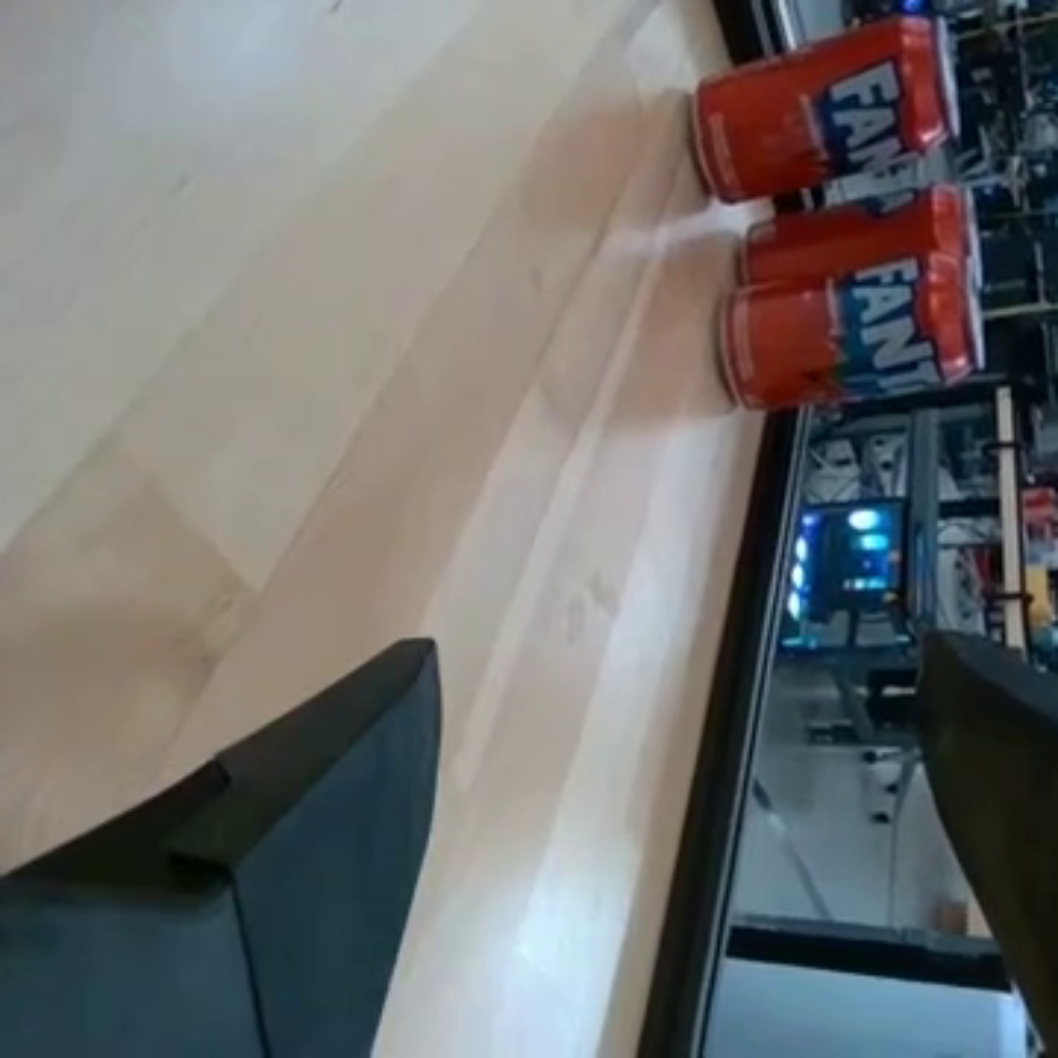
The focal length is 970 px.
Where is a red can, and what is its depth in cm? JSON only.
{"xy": [827, 113], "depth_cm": 46.9}
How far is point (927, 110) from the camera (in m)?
0.454
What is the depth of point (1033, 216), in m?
3.952
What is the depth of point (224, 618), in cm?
20.6
